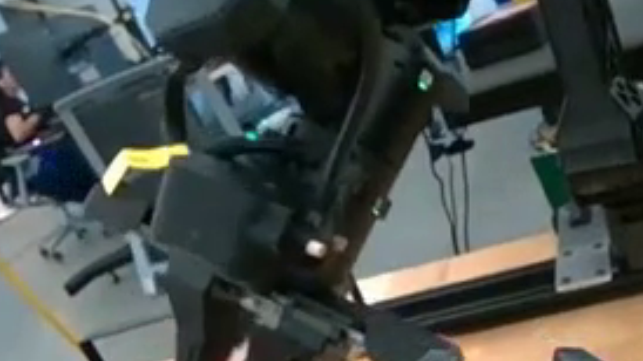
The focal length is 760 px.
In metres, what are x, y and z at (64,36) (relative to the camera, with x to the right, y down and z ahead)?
(-1.213, -0.682, 3.974)

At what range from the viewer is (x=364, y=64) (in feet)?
1.05

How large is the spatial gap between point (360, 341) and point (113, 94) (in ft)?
7.13

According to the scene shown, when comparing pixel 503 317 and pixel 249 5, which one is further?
pixel 503 317

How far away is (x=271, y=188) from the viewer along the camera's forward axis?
0.31 meters

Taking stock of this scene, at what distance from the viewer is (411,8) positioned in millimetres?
351

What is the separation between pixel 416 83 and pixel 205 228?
0.11 m

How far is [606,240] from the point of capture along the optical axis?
27.05 inches

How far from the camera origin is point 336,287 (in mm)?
332

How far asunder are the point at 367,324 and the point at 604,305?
387 mm

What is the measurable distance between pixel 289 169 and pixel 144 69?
213.1cm

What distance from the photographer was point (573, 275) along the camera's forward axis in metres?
0.66

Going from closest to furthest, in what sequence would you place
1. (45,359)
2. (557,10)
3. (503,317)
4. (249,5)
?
(249,5) < (557,10) < (503,317) < (45,359)

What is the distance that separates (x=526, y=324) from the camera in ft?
2.15

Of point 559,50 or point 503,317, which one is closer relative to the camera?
point 559,50

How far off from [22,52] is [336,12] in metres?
3.94

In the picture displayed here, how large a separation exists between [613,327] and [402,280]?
290 mm

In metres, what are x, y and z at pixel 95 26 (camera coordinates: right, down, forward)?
(-1.073, -0.732, 3.981)

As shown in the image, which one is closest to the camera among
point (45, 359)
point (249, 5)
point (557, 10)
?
point (249, 5)

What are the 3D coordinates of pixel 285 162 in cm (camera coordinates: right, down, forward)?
(-1.4, -0.7, 32.5)

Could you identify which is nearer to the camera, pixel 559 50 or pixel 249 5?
pixel 249 5

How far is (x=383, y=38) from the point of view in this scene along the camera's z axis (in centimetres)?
33.0

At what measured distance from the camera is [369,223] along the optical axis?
13.31 inches
